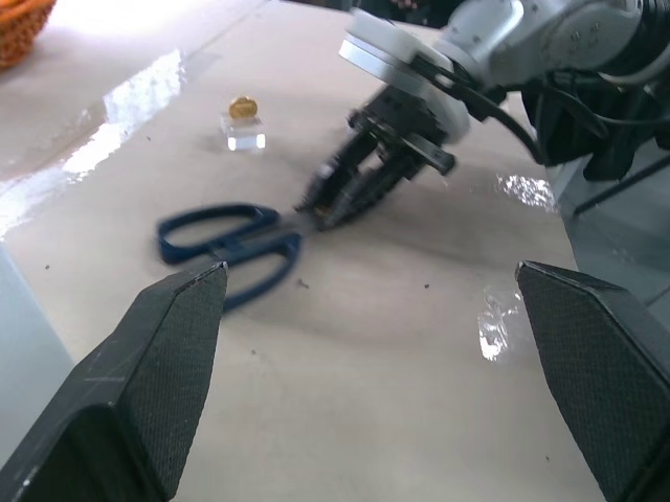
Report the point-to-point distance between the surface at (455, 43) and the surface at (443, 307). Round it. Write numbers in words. Six inches
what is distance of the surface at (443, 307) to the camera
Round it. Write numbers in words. Nine inches
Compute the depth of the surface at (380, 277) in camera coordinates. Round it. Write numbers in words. Nine inches
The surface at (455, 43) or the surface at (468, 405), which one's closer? The surface at (468, 405)
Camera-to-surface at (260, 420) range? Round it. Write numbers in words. Seven inches
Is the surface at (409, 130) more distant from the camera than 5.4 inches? Yep
